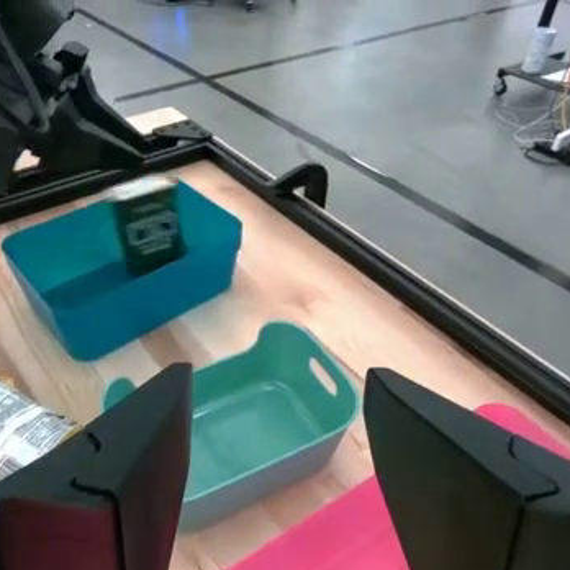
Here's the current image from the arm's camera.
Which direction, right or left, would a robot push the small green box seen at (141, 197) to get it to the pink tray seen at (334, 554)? Right.
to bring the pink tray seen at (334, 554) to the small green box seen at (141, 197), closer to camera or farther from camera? Farther.
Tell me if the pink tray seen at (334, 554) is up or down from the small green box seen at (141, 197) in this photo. Down.
